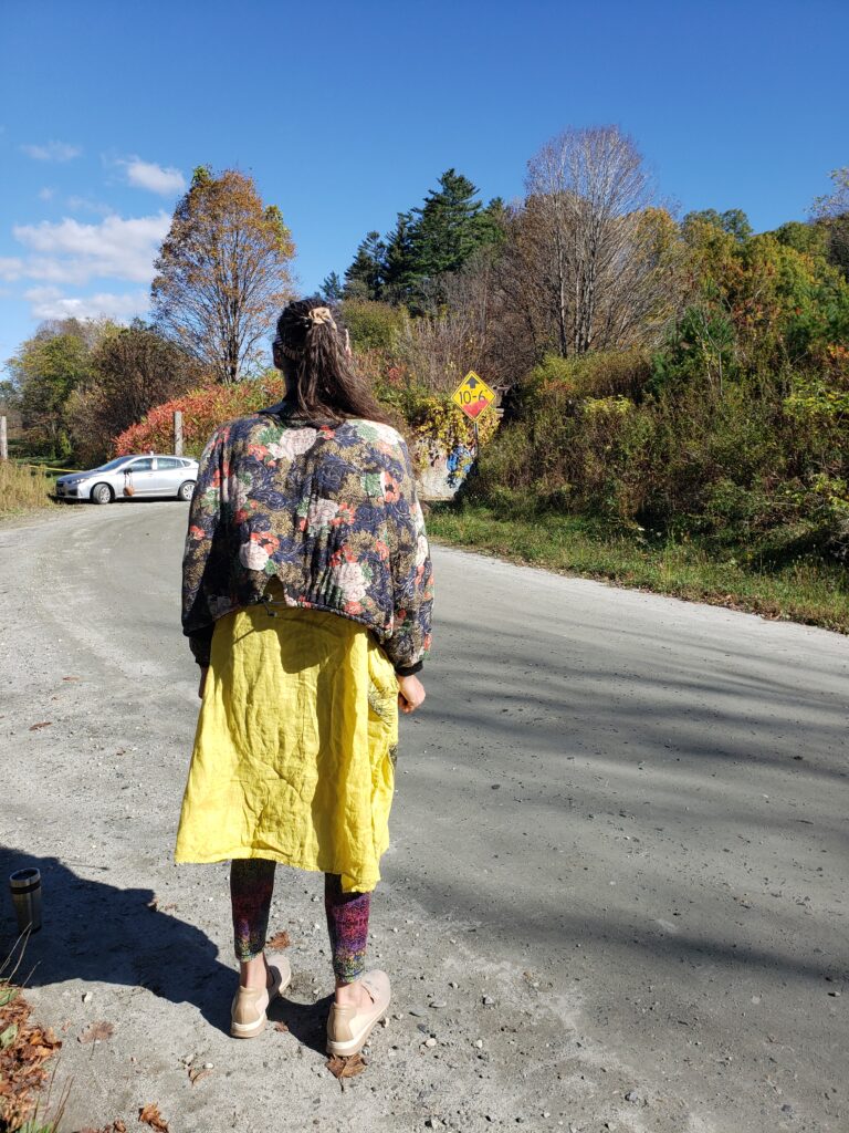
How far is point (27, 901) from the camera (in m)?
2.386
